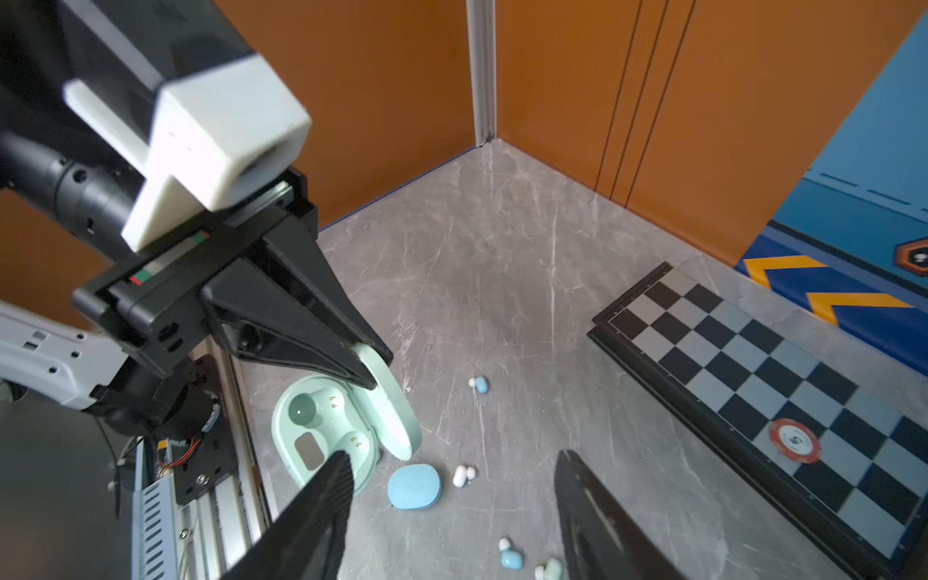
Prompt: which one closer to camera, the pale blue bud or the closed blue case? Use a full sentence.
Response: Comparing the pale blue bud and the closed blue case, the smaller distance from the camera belongs to the closed blue case.

